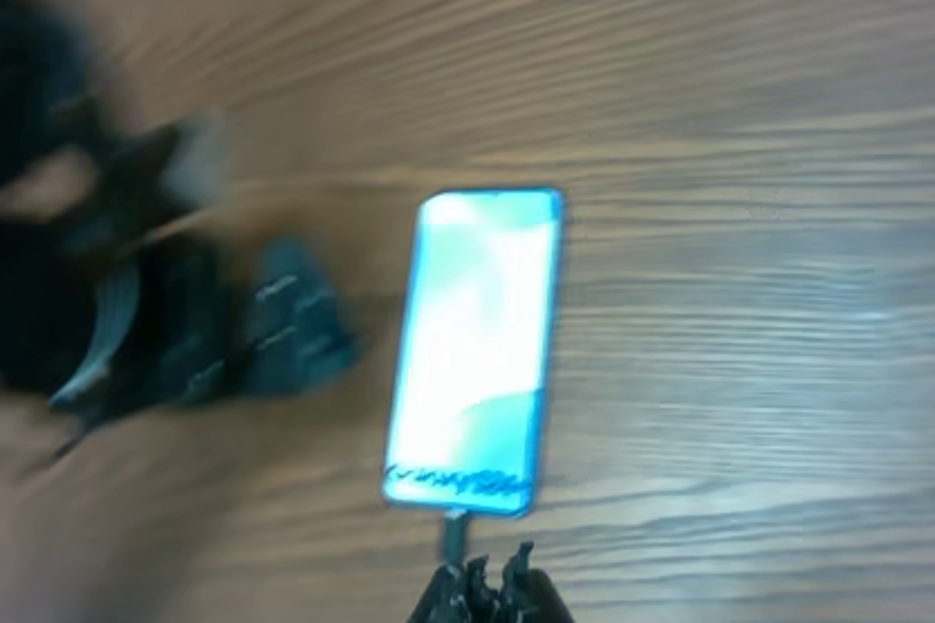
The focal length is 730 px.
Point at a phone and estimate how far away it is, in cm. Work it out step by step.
Location: (467, 411)
Opposite edges: (457, 507), (493, 191)
Apparent size = sqrt((493 - 457)^2 + (507 - 191)^2) = 318 px
Real size: about 15.6 cm
Distance from the camera = focal length * real size / apparent size = 730 * 15.6 / 318 = 35.8 cm
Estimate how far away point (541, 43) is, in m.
0.388
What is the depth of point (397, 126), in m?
0.407
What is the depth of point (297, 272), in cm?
29.3
